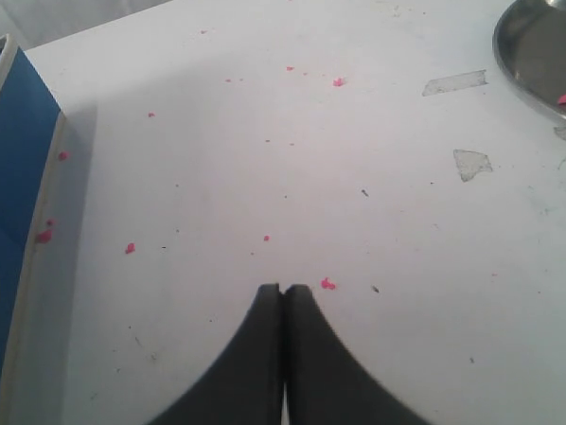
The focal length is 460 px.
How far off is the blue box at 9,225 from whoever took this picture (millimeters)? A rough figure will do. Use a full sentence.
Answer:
The range from the camera to the blue box at 9,225 is 331 mm.
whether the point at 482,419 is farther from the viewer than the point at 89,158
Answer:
no
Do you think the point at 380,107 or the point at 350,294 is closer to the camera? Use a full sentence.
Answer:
Depth-wise, of the point at 380,107 and the point at 350,294, the nearer is the point at 350,294.
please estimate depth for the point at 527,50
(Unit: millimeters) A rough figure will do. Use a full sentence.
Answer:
In this image, the depth of the point at 527,50 is roughly 382 mm.
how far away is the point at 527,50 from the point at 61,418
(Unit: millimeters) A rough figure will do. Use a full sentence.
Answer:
The Euclidean distance from the point at 61,418 to the point at 527,50 measures 420 mm.
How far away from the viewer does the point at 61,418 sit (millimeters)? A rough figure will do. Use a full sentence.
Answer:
The estimated depth of the point at 61,418 from the camera is 258 mm.
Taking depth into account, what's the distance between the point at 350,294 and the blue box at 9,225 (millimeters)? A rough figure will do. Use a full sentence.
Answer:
The actual distance between the point at 350,294 and the blue box at 9,225 is close to 243 mm.
